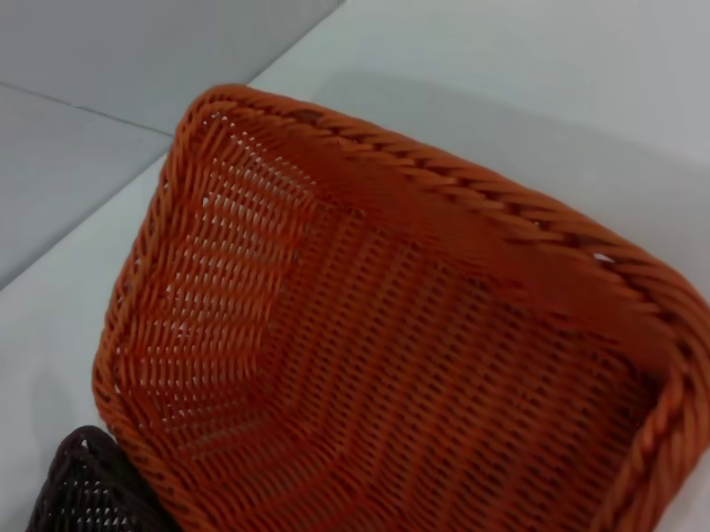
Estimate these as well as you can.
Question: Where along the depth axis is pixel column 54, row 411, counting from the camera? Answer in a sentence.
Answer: The range from the camera to pixel column 54, row 411 is 0.515 m.

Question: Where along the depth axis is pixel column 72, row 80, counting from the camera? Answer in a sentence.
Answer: The range from the camera to pixel column 72, row 80 is 0.429 m.

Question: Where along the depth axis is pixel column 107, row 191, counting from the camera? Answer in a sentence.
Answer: The range from the camera to pixel column 107, row 191 is 0.541 m.

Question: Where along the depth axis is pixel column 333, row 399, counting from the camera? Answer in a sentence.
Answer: The range from the camera to pixel column 333, row 399 is 0.355 m.

